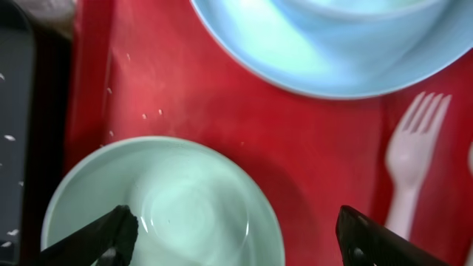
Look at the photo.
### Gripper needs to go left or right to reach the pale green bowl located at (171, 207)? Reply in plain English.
Left, no doubt.

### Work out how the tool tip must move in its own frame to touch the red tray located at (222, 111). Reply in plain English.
Approximately 0.4 inches left, 0.7 inches up and 3.0 inches forward.

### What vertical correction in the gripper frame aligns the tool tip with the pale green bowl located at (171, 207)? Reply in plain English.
The gripper's vertical error to the pale green bowl located at (171, 207), expressed in its own frame, is 1.7 inches down.

